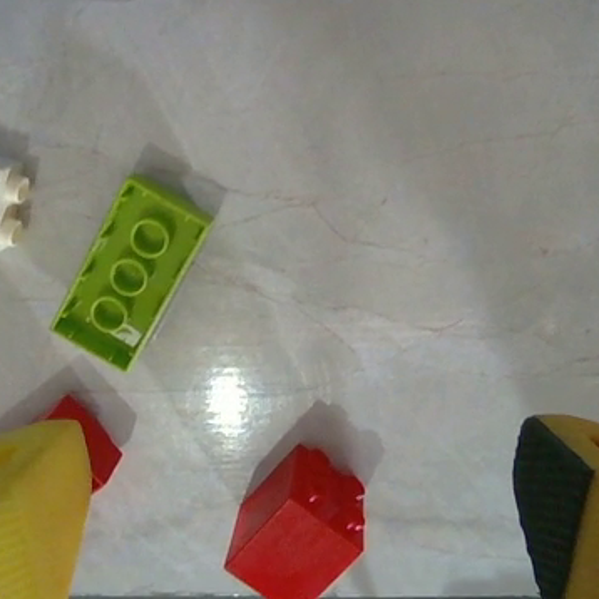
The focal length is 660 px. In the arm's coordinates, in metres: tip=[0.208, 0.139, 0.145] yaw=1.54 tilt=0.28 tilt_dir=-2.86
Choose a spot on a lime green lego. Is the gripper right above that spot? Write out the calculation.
Lime green lego: pixel (153, 233)
Spot straight below the gripper: (334, 235)
Gap right in the image ≈ -0.061 m
Gap up in the image ≈ 0.002 m
Image right, in the arm's axes = (cos(yaw), sin(yaw)) = (cos(1.54), sin(1.54)) = (0.031, 1.000)
Image up, in the arm's axes = (-sin(yaw), cos(yaw)) = (-1.000, 0.031)
Move = gap right * image right + gap up * image up = -0.061 * (0.031, 1.000) + 0.002 * (-1.000, 0.031) = (-0.004, -0.061) m
Goal = tip + move = (0.208, 0.139) + (-0.004, -0.061) = (0.204, 0.078) m
Distance to move = sqrt((-0.004)^2 + (-0.061)^2) = 0.061 m
Lined up (within 0.02 m)? 0.061 >= 0.02, so no
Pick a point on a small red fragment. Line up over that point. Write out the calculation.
Small red fragment: pixel (296, 534)
Spot straight below the gripper: (334, 235)
Gap right in the image ≈ -0.011 m
Gap up in the image ≈ -0.095 m
Image right, in the arm's axes = (cos(yaw), sin(yaw)) = (cos(1.54), sin(1.54)) = (0.031, 1.000)
Image up, in the arm's axes = (-sin(yaw), cos(yaw)) = (-1.000, 0.031)
Move = gap right * image right + gap up * image up = -0.011 * (0.031, 1.000) + (-0.095) * (-1.000, 0.031) = (0.095, -0.014) m
Goal = tip + move = (0.208, 0.139) + (0.095, -0.014) = (0.303, 0.125) m
Distance to move = sqrt(0.095^2 + (-0.014)^2) = 0.096 m
Lined up before moving (within 0.02 m)? 0.096 >= 0.02, so no
